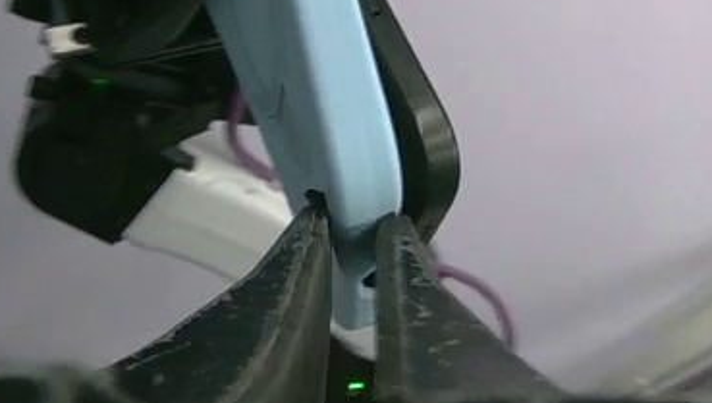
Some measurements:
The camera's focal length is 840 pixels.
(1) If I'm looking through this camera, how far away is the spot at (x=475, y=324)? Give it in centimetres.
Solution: 9.5
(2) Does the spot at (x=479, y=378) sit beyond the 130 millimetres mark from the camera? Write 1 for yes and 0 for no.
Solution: 0
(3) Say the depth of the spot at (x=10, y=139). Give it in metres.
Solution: 0.810
